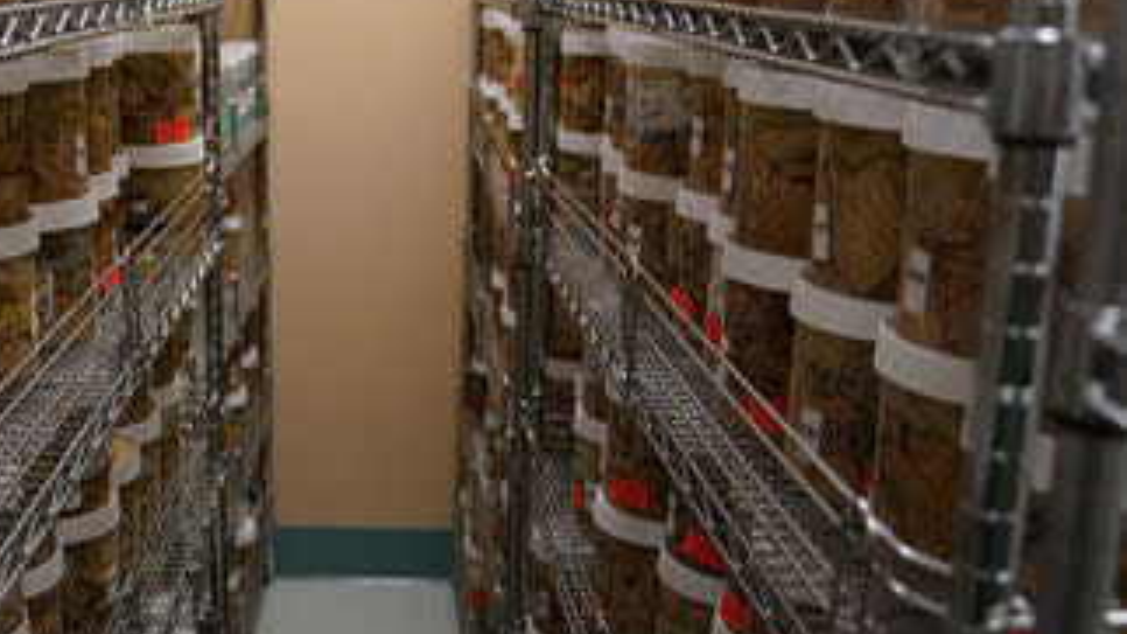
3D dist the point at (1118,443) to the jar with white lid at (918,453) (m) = 0.4
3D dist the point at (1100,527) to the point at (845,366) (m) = 0.7
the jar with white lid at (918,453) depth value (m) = 2.0
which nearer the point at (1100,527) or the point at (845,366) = point at (1100,527)
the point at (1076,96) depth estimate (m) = 1.6
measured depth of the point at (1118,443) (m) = 1.6
